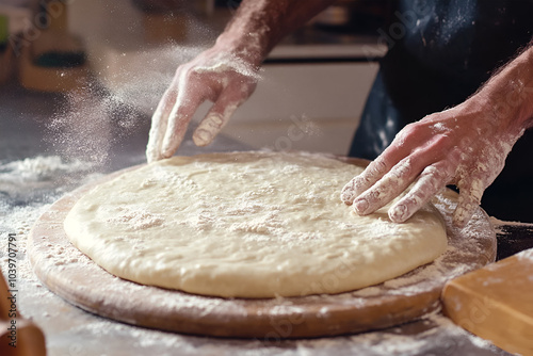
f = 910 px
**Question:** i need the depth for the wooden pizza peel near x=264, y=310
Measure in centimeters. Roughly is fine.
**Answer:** around 80 centimeters

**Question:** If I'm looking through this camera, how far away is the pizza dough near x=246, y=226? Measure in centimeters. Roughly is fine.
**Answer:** around 91 centimeters

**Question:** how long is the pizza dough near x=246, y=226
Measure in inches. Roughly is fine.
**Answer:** around 15 inches

